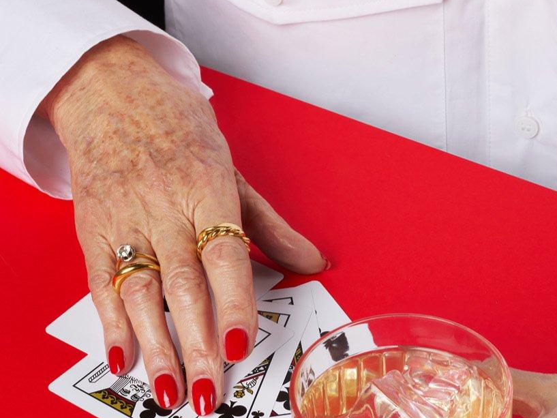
1. Relative to the camera, is the gold ring near column 220, row 233 farther off than the shirt cuff near column 44, row 136? Reply YES or NO.
NO
2. Relative to the camera, is the surface at column 374, row 346 farther off than the ring with clear stone near column 131, row 255? Reply YES or NO.
NO
3. Relative to the camera, is the surface at column 176, row 60 farther off than the fanned playing card near column 138, row 393? Reply YES or NO.
YES
4. Relative to the camera, is the surface at column 98, row 385 farther off than the surface at column 399, row 156? Reply YES or NO.
NO
5. Please tell me the depth of the playing card near column 91, row 326 as seen from the camera.
In this image, the depth of the playing card near column 91, row 326 is roughly 597mm.
